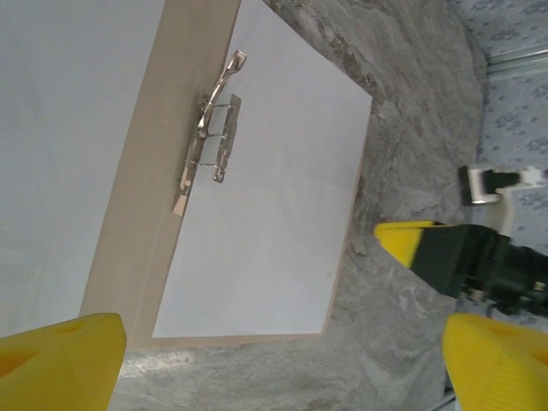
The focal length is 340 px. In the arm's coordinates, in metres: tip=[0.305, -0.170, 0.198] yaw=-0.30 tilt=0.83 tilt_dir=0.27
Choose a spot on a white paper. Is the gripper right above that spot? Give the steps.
White paper: pixel (258, 256)
Where the gripper would land: (100, 250)
Error right in the image ≈ 0.139 m
Error up in the image ≈ -0.022 m
Image right, in the arm's axes = (cos(yaw), sin(yaw)) = (cos(-0.30), sin(-0.30)) = (0.955, -0.296)
Image up, in the arm's axes = (-sin(yaw), cos(yaw)) = (0.296, 0.955)
Move = error right · image right + error up · image up = 0.139 · (0.955, -0.296) + (-0.022) · (0.296, 0.955) = (0.126, -0.062) m
Goal = tip + move = (0.305, -0.170) + (0.126, -0.062) = (0.431, -0.232) m
Distance to move = √(0.126² + (-0.062)²) = 0.140 m
Lined up (within 0.02 m)? 0.140 ≥ 0.02, so no
